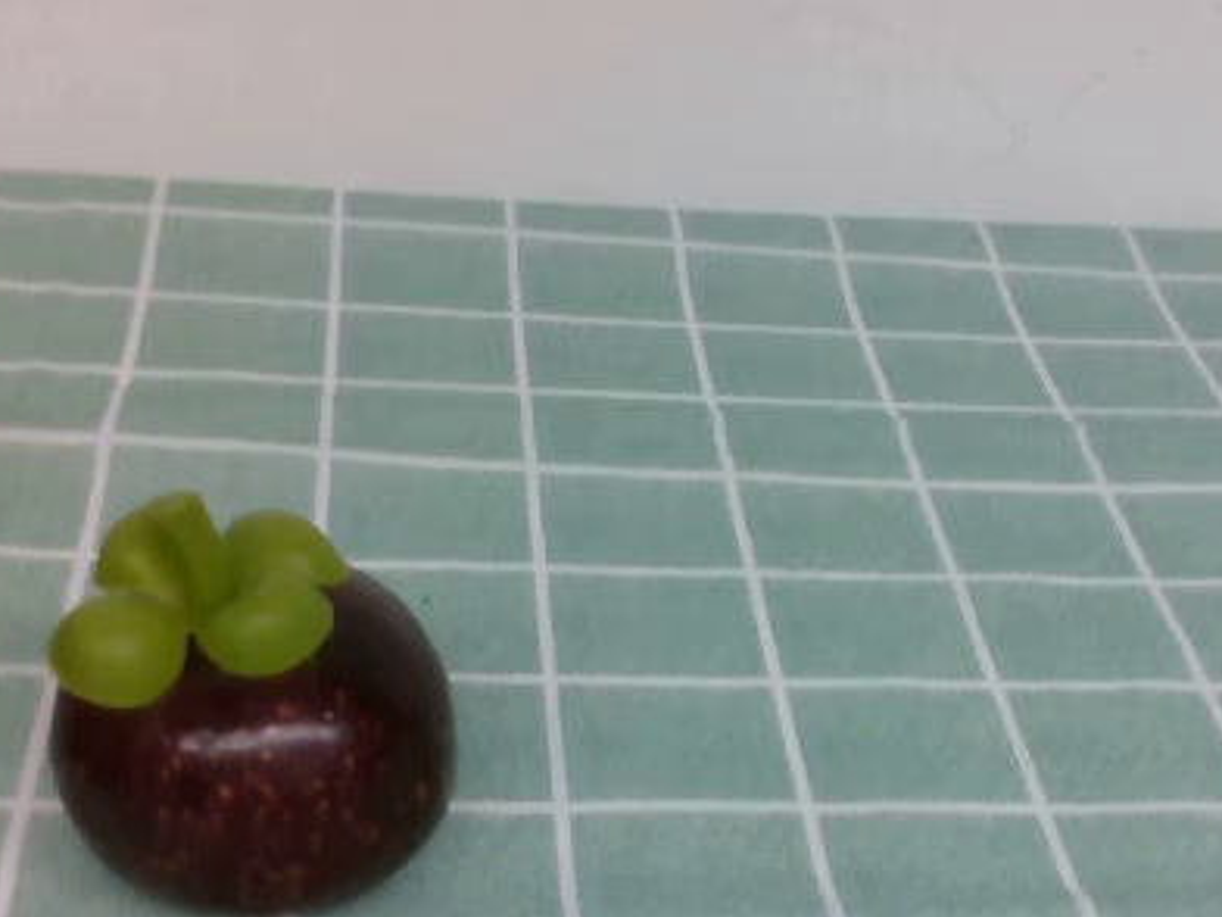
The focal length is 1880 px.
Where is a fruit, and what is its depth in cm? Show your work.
Location: (254, 700)
Endpoints: (252, 516), (252, 912)
Size in the image = 912 − 516 = 396 px
True size ≈ 6.9 cm
Depth = focal length × true size / size in the image = 1880 × 6.9 / 396 = 32.8 cm
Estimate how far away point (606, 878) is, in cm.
35.7
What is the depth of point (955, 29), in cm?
56.2
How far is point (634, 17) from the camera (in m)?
0.545
